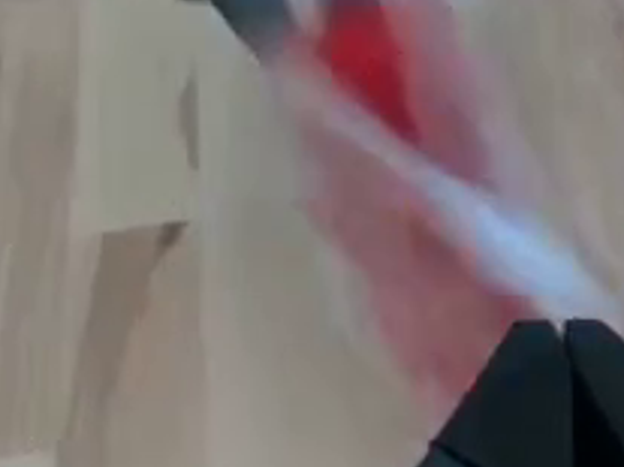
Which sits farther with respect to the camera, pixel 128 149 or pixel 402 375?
pixel 128 149

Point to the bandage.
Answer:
(387, 122)

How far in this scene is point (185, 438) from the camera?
0.296 meters

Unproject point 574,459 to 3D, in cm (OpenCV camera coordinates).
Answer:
(2.0, 1.7, 7.4)

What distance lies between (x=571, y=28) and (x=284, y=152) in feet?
0.382

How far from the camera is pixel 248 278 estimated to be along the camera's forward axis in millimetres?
321

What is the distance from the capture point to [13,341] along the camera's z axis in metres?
0.322

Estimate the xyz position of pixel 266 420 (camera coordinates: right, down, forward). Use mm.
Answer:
(-12, 55, 295)

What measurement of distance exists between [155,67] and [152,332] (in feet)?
0.358

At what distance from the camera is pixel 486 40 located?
360 millimetres

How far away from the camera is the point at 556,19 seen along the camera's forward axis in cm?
36.0

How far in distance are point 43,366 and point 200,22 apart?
143mm

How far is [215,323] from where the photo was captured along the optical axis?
0.315 metres

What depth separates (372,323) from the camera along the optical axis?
0.994ft

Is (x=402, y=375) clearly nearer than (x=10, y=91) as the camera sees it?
Yes

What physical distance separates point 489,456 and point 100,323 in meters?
0.262

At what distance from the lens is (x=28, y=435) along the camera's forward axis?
11.98 inches
